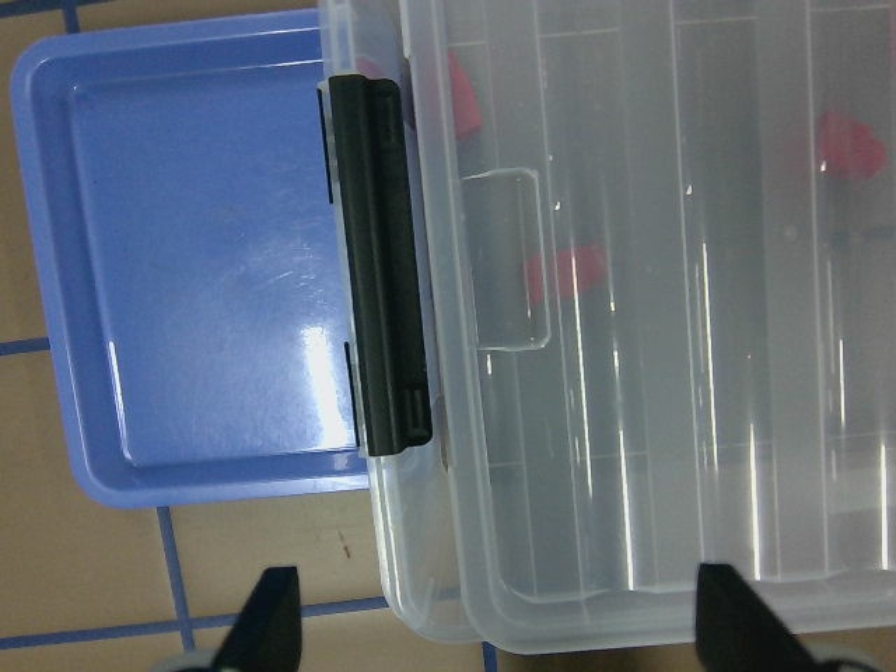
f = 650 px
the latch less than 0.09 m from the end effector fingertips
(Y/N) N.
